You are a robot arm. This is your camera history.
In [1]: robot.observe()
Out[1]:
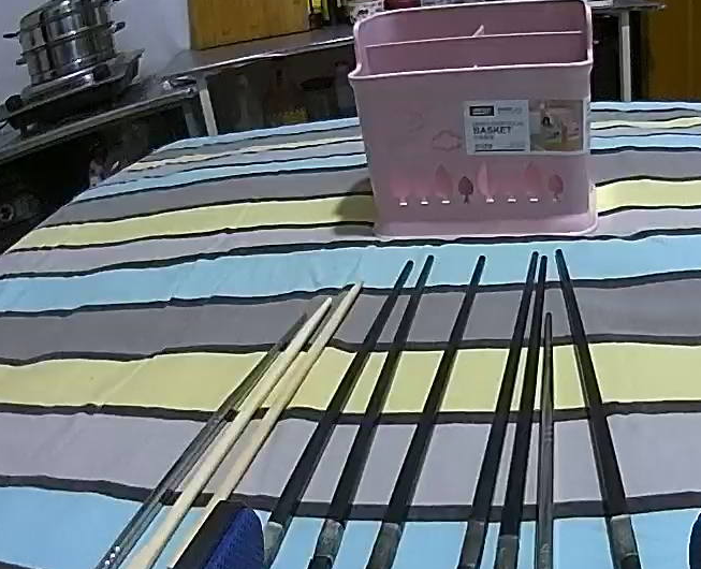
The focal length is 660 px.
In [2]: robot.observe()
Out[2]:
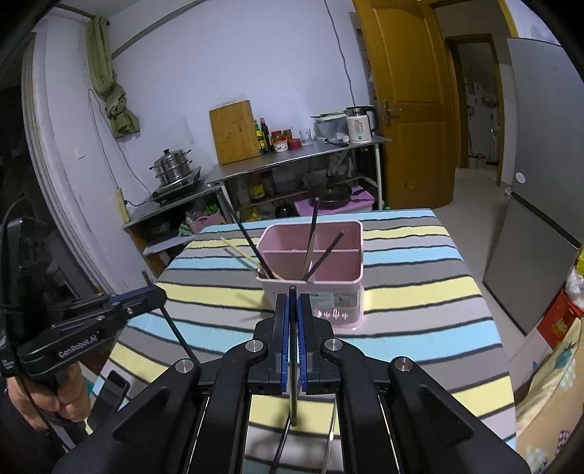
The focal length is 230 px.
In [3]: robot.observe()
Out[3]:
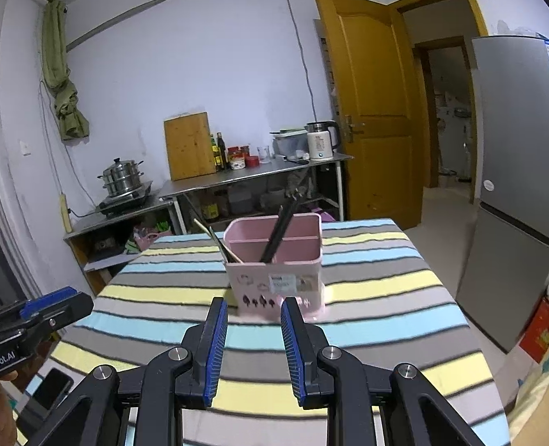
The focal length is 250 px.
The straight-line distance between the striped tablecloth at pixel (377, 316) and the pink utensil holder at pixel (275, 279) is 0.173 m.
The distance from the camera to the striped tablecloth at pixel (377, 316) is 0.351 m.
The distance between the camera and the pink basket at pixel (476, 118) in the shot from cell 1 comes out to 0.382 m.
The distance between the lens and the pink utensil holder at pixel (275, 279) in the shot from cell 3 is 0.359 m.
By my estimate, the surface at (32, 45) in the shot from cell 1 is 1.384 m from the camera.
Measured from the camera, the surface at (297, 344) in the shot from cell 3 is 0.083 m away.
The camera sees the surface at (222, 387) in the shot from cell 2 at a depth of 0.056 m.
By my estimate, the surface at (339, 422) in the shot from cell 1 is 0.280 m from the camera.
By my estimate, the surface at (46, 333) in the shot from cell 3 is 0.100 m from the camera.
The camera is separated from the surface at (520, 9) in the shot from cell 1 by 0.422 m.
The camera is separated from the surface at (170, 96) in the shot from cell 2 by 1.231 m.
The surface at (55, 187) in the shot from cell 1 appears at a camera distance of 1.538 m.
